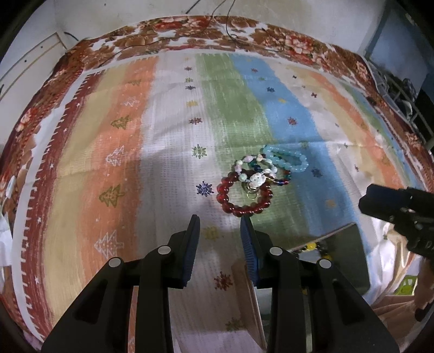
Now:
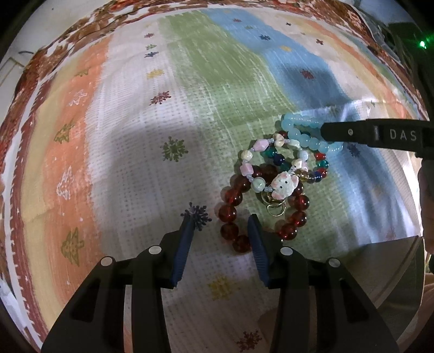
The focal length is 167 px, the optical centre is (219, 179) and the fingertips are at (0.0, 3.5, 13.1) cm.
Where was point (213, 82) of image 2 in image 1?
[228, 118]
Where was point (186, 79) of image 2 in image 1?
[212, 114]
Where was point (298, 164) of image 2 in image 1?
[267, 170]
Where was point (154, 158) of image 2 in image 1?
[187, 153]
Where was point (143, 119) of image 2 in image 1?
[184, 131]
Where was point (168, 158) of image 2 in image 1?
[195, 156]
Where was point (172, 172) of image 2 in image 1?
[195, 163]
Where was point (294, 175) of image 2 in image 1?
[263, 175]
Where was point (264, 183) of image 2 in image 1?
[246, 176]
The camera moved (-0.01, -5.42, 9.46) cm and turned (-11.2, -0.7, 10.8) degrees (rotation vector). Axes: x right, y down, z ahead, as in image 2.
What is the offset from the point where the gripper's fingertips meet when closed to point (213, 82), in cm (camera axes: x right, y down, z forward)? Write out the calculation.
Match in image 1: (228, 118)
Lens distortion: too large to triangulate
Depth by eye: about 15.6 cm
Right of the camera: about -0.6 cm
Down from the camera: about -10.3 cm
Offset = (right, down, depth) - fingertips = (-0.6, -10.3, 15.6) - (0.0, 3.5, 13.1) = (-0.6, -13.8, 2.5) cm
Between the fingers? no
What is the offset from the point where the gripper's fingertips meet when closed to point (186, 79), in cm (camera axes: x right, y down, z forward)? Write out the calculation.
Match in image 1: (212, 114)
Lens distortion: too large to triangulate
Depth by eye: about 15.8 cm
Right of the camera: about -3.7 cm
Down from the camera: about -10.9 cm
Offset = (right, down, depth) - fingertips = (-3.7, -10.9, 15.8) - (0.0, 3.5, 13.1) = (-3.7, -14.4, 2.7) cm
Between the fingers? no
